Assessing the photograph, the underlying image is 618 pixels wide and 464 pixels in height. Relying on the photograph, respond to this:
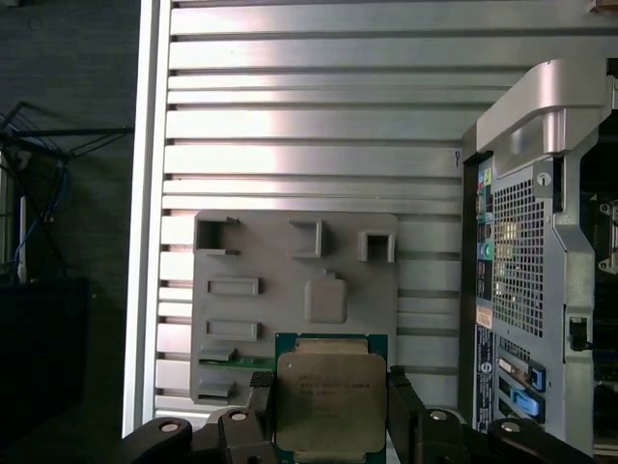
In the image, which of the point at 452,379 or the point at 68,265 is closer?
the point at 452,379

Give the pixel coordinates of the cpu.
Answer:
(325, 401)

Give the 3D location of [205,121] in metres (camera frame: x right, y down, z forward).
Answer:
(-0.114, -0.129, 0.429)

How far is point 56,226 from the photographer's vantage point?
1.341 metres

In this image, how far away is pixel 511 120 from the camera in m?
0.275

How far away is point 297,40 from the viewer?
42.3 cm

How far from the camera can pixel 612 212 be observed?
1.197 feet

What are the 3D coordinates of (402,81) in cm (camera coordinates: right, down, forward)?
(10.2, -16.6, 41.1)

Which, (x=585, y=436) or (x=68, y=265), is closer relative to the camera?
(x=585, y=436)

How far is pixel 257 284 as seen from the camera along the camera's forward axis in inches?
15.64

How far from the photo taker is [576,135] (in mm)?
233

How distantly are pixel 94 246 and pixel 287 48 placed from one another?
1.180 meters

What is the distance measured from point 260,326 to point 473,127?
288 mm

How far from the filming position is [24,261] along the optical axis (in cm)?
109.3

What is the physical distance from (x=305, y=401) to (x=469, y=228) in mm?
293

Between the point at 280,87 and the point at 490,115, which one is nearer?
the point at 490,115

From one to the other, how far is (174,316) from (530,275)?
0.349 meters

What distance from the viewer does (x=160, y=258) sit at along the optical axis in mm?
429

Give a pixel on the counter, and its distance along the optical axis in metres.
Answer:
(290, 96), 0.421 metres
